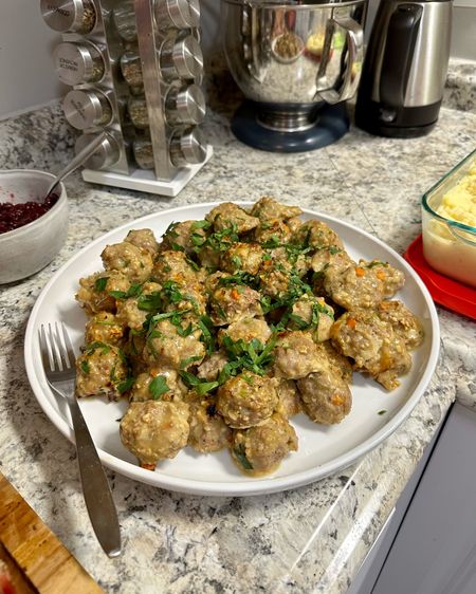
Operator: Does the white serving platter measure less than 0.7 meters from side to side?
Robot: Yes
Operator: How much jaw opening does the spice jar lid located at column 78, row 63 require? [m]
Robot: Approx. 0.044 meters
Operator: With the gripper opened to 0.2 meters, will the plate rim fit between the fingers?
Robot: No
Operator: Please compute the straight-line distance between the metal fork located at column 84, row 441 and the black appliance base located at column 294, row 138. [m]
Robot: Approx. 0.581 meters
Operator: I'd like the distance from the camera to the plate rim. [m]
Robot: Approx. 0.517 meters
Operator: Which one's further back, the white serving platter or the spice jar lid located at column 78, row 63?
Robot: The spice jar lid
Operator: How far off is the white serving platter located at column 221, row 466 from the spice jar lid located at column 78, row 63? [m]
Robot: Approx. 0.442 meters
